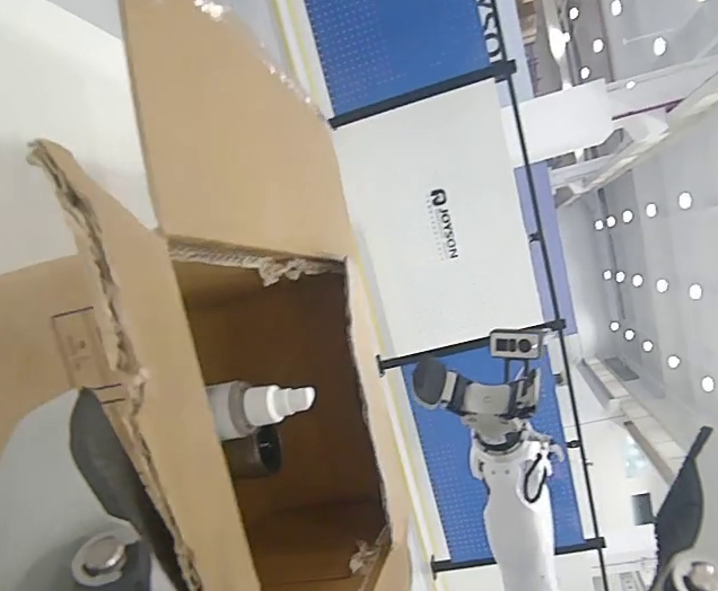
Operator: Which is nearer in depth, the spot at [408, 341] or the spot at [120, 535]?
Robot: spot at [120, 535]
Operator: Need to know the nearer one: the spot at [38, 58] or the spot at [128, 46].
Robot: spot at [128, 46]
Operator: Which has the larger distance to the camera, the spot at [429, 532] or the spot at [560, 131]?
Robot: spot at [560, 131]
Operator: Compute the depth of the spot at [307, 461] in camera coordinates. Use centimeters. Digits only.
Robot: 50.4
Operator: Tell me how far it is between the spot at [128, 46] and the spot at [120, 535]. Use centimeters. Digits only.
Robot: 18.3
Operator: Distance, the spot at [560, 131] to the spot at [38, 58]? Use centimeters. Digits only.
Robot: 571.5
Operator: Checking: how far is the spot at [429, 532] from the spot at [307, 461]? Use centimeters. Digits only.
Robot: 297.7
